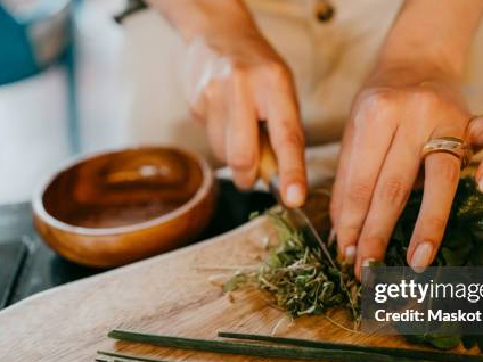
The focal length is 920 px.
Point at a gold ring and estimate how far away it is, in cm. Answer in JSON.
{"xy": [449, 148], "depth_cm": 46.2}
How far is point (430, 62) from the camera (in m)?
0.523
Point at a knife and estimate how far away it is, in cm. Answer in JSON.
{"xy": [275, 188], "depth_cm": 53.2}
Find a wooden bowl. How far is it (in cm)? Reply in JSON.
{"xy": [125, 204], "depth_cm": 56.9}
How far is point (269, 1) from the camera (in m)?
0.651
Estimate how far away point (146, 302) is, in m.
0.485
